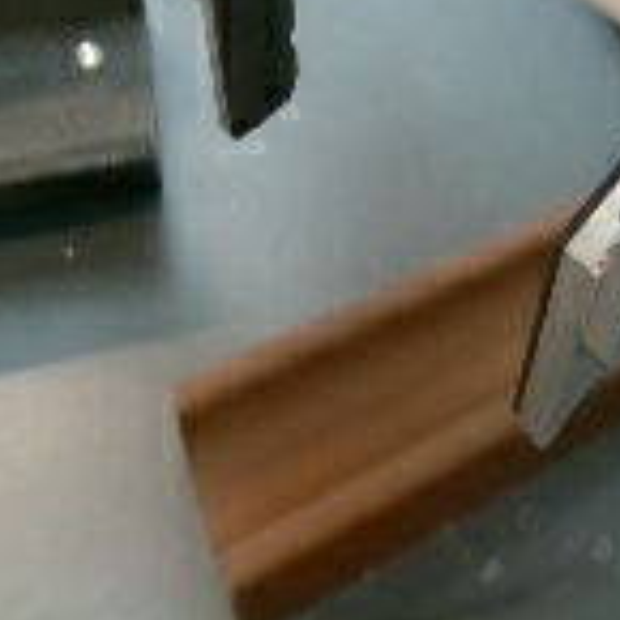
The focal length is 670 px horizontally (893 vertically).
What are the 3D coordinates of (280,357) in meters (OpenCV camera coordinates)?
(-0.008, 0.010, 0.181)

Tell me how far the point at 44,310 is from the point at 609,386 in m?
0.178

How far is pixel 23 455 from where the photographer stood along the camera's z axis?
199 millimetres

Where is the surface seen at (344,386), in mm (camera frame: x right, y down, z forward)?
(10, 16, 186)

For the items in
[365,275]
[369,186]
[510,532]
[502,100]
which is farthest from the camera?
[502,100]

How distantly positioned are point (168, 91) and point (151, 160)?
0.170 ft

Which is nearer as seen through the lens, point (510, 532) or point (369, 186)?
point (510, 532)

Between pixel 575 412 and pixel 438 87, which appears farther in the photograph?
pixel 438 87

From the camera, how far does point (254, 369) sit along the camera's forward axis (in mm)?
179

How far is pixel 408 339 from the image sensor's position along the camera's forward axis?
191mm

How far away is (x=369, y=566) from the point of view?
179mm

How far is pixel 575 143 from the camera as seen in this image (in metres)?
0.264

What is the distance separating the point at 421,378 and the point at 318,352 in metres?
0.031

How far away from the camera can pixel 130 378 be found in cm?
21.2

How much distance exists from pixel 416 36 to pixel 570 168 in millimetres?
84

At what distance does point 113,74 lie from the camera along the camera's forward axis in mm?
272

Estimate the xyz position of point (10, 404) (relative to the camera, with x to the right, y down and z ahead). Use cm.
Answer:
(-9.1, 2.2, 20.8)

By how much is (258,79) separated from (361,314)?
0.056m

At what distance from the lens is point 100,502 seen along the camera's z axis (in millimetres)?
192

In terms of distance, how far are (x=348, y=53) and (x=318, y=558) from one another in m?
0.183

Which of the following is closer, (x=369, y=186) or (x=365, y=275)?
(x=365, y=275)

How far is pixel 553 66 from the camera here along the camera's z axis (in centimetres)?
28.7

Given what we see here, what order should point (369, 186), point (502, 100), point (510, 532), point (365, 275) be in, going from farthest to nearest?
point (502, 100)
point (369, 186)
point (365, 275)
point (510, 532)
